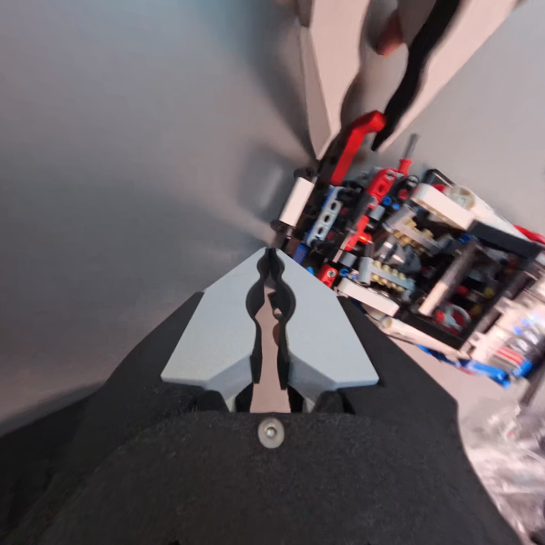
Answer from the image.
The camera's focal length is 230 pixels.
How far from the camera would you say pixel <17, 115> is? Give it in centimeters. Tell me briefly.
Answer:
Estimated at 10.4 centimetres.
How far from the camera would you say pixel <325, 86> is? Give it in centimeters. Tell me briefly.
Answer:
Estimated at 9.5 centimetres.
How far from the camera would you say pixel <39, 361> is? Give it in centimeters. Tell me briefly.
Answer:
Estimated at 14.4 centimetres.
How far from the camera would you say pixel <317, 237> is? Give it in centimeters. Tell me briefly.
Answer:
Estimated at 14.0 centimetres.
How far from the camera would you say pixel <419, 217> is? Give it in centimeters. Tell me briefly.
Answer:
Estimated at 13.5 centimetres.
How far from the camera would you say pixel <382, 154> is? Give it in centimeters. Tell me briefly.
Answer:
Estimated at 15.0 centimetres.
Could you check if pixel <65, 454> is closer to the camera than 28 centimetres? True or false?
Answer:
true
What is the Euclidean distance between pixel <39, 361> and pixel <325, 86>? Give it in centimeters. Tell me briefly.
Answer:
~22.1 centimetres
